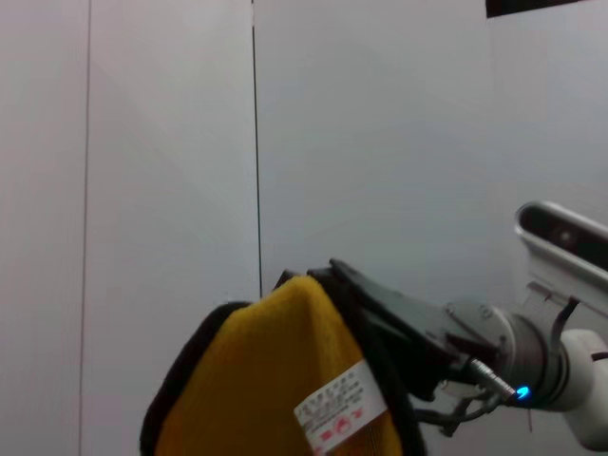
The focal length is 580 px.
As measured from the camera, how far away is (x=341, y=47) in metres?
0.963

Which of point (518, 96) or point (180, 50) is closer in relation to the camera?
point (180, 50)

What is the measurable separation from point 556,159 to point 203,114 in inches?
28.48

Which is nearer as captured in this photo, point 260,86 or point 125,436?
point 125,436

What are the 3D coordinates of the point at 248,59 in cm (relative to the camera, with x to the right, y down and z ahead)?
(-8.4, -29.2, 98.8)

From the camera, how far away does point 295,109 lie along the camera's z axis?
0.963m

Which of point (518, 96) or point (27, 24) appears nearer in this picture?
point (27, 24)

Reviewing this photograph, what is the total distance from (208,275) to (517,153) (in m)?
0.719

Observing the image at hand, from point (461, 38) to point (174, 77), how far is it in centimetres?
45.0

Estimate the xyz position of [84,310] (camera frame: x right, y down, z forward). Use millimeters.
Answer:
(-213, 80, 582)

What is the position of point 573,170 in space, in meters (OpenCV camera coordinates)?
(0.521, -0.114, 1.105)

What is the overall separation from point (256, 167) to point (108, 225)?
37.2 cm

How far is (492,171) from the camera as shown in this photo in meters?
0.862

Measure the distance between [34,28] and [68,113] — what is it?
0.275 ft

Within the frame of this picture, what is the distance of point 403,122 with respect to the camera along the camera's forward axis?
0.909 m

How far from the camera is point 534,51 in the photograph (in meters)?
1.373

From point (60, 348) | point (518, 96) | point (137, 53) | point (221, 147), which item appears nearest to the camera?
point (60, 348)

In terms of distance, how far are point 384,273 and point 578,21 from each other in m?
0.888

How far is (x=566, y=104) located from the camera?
1.284 metres

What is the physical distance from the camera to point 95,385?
585 mm

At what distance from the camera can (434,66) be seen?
91.3 centimetres

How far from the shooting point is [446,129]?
0.890 m

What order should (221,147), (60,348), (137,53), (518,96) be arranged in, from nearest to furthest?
(60,348), (137,53), (221,147), (518,96)
